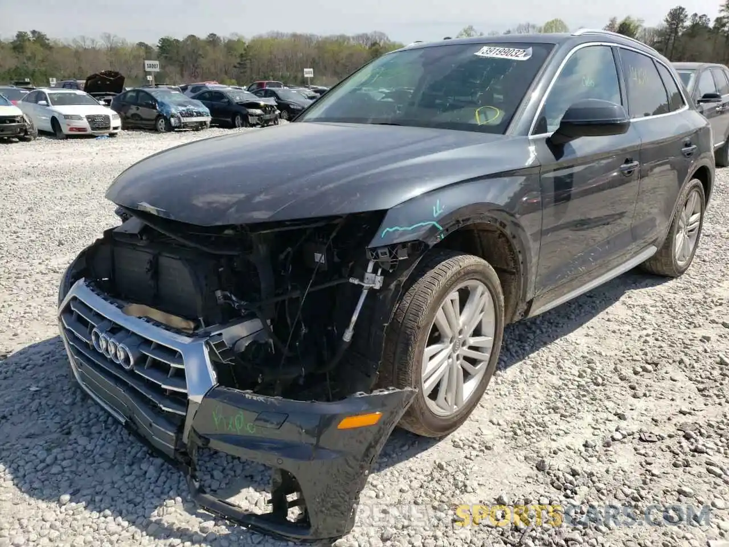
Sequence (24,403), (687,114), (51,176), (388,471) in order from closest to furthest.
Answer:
1. (388,471)
2. (24,403)
3. (687,114)
4. (51,176)

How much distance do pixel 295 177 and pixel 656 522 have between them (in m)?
1.96

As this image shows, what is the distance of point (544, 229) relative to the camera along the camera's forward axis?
117 inches

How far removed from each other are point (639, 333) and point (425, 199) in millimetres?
2393

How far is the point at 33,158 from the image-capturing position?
1232cm

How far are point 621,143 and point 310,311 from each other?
2266mm

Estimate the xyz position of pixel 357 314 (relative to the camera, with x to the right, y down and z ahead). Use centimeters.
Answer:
(-3, 16, 228)

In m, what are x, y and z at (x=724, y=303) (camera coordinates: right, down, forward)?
(2.75, 0.23, 4.45)

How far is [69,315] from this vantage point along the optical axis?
2.75m

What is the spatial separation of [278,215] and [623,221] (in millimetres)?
2493

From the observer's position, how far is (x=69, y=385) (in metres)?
3.17

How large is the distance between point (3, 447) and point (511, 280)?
252cm

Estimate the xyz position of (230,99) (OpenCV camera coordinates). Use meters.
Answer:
(-4.85, -6.30, 21.20)

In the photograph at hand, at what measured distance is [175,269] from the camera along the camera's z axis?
98.7 inches

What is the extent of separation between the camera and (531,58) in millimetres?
3244

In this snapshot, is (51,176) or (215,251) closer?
(215,251)

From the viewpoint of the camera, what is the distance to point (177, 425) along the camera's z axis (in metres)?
2.18

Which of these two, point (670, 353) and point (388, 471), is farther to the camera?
point (670, 353)

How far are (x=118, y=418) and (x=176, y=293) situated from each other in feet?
1.87

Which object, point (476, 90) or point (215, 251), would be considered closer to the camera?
point (215, 251)

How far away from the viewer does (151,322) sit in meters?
2.34

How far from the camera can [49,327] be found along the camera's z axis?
3900 millimetres

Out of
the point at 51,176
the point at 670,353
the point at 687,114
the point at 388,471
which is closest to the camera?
the point at 388,471
